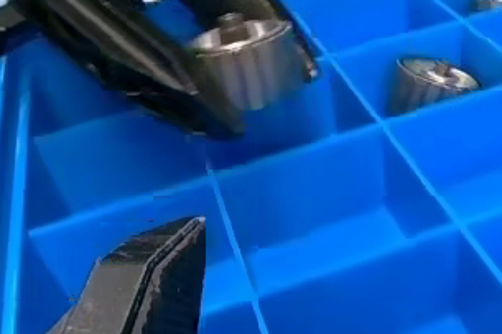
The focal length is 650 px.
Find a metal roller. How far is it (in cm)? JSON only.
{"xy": [251, 55], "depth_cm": 18.1}
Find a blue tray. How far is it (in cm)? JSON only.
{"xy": [385, 252], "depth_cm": 16.4}
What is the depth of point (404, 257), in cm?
16.6
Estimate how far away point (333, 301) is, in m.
0.165
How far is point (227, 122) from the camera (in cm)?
18.3
